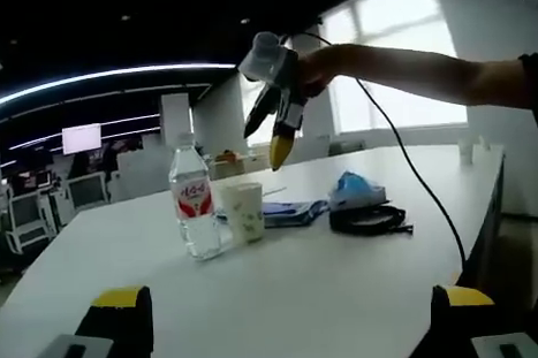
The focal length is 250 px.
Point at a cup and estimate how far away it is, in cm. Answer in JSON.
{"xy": [244, 197], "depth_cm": 35.2}
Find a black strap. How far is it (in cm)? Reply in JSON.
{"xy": [351, 222], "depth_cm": 37.0}
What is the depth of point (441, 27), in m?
1.826
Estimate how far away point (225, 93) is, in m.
5.650
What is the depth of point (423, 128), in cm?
230.8
